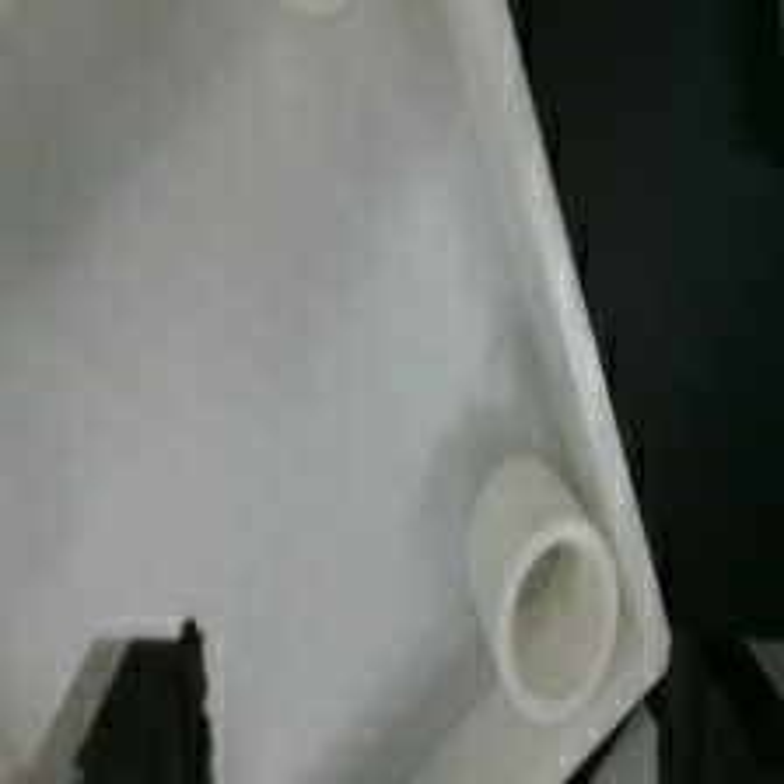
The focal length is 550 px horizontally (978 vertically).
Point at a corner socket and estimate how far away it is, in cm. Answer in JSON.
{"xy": [554, 603], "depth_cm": 16.7}
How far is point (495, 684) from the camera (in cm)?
17.2
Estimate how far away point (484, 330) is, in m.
0.153
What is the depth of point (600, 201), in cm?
15.5
